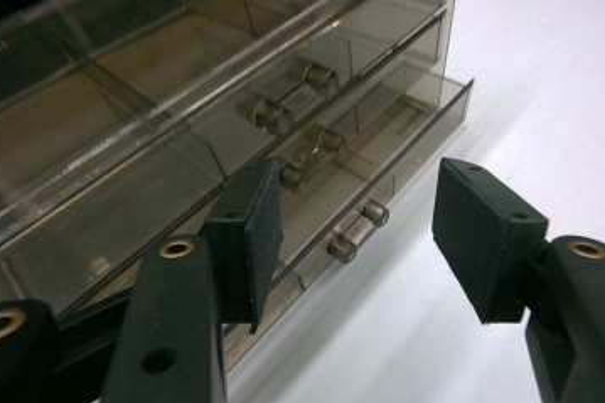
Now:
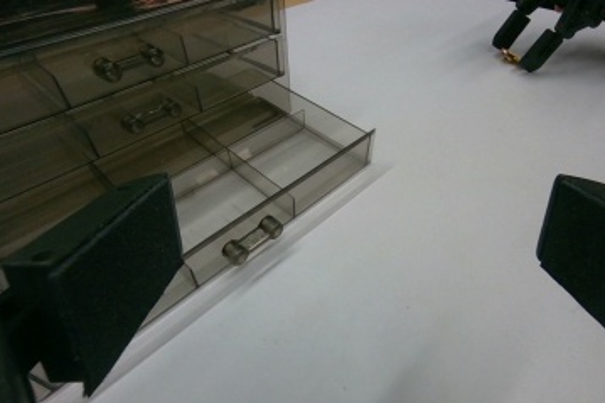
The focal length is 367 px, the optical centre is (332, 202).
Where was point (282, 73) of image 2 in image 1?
[438, 58]
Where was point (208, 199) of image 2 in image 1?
[380, 251]
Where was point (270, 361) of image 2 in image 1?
out of view
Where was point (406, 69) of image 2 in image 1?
[561, 20]
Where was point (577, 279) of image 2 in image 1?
on the gripper
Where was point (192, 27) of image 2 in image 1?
[361, 24]
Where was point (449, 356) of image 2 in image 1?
out of view
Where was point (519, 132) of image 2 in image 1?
out of view
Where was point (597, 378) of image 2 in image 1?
out of view
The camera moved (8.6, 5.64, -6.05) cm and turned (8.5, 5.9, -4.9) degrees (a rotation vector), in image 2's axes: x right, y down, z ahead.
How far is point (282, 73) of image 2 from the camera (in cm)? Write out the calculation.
Same point in image 1: (438, 58)
Lens distortion: small
Without the rotation = (438, 58) rotated by (-8.5, -5.9, 4.9) degrees = (403, 128)
Disparity in x = 403 - 282 = 121 px
Pixels from centre = 403 - 332 = 71 px
Depth = (focal length · move right - pixels from centre · move ahead) / disparity = (367 · 8.6 - 71 · (-6.05)) / 121 = (3156.2 - (-429.55)) / 121 = 3585.75 / 121 = 29.6 cm
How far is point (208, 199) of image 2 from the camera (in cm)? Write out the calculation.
Same point in image 1: (380, 251)
Lens distortion: small
Without the rotation = (380, 251) rotated by (-8.5, -5.9, 4.9) degrees = (336, 310)
Disparity in x = 336 - 208 = 128 px
Pixels from centre = 336 - 332 = 4 px
Depth = (focal length · move right - pixels from centre · move ahead) / disparity = (367 · 8.6 - 4 · (-6.05)) / 128 = (3156.2 - (-24.2)) / 128 = 3180.4 / 128 = 24.8 cm
